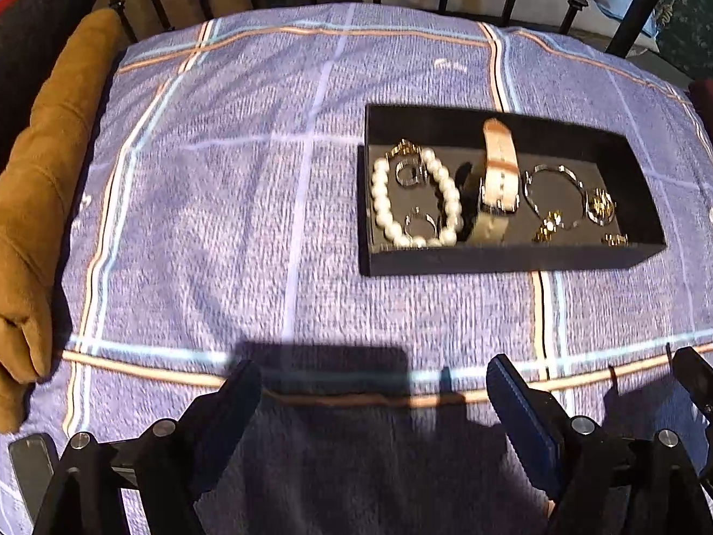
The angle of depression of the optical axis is 71 deg.
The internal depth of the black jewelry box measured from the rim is 4 cm.
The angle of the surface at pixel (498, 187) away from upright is 68 deg.
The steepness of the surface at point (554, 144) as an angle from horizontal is 90 deg.
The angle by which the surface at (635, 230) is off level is 86 deg.
